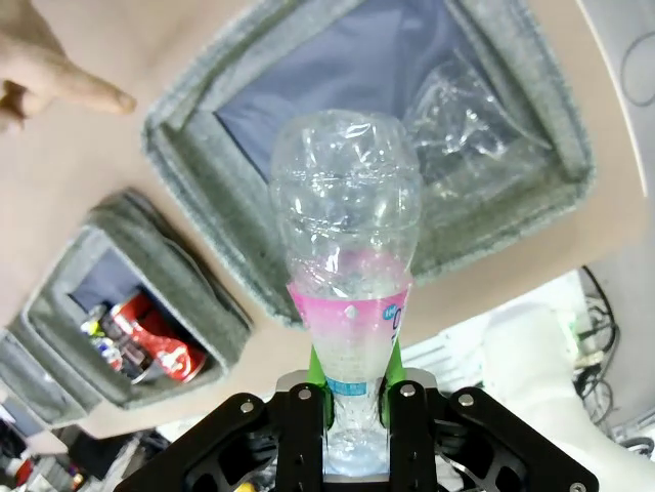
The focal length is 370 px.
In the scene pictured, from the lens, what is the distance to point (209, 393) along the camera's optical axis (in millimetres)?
531

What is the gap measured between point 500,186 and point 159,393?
0.484 metres

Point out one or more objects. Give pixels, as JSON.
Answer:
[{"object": "clear water bottle", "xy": [347, 257]}]

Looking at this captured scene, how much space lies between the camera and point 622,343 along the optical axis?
1.316 metres

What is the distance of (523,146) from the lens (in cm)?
27.2

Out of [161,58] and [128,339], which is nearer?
[161,58]

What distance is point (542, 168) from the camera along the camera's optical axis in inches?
10.30

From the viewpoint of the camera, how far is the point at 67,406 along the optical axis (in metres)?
0.658

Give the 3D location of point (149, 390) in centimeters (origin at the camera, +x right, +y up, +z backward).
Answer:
(-26.7, -20.4, -50.4)

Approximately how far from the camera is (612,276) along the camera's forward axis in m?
1.174

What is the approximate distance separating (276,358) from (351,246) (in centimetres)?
39.4

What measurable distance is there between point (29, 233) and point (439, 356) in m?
0.692

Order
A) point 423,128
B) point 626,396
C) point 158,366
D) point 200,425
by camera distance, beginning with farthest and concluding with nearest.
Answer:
point 626,396 > point 158,366 > point 423,128 > point 200,425

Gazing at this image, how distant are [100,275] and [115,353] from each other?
112mm

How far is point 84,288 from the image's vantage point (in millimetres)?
454

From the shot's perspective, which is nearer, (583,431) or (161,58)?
(161,58)

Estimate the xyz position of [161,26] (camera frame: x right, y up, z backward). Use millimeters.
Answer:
(-150, 209, -274)

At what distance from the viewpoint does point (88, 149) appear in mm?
349
